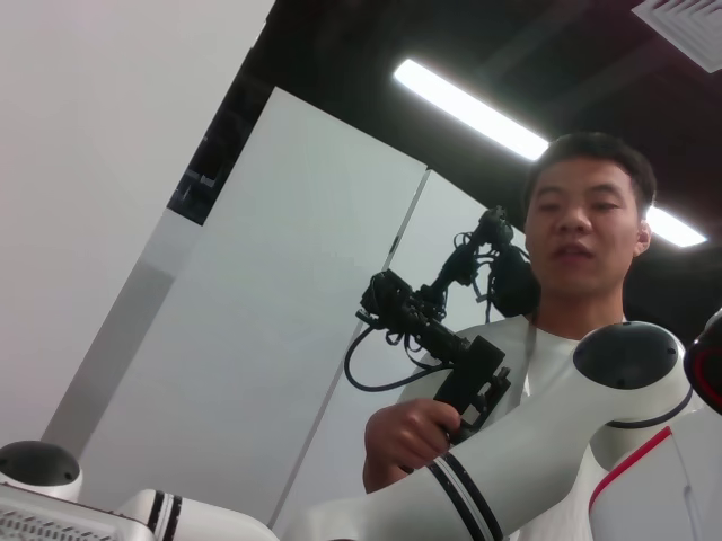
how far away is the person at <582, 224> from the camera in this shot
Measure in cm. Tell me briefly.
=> Looks like 87.5 cm.
